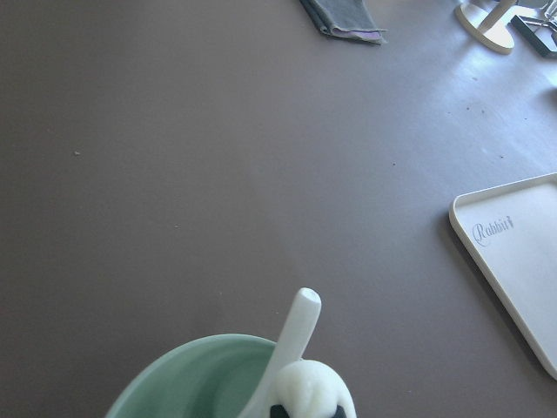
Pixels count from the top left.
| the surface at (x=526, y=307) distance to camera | 42.4cm. |
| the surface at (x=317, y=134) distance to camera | 44.4cm. |
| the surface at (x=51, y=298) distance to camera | 25.0cm. |
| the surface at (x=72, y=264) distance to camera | 26.7cm. |
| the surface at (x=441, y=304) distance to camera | 38.0cm. |
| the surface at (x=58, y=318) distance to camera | 24.6cm. |
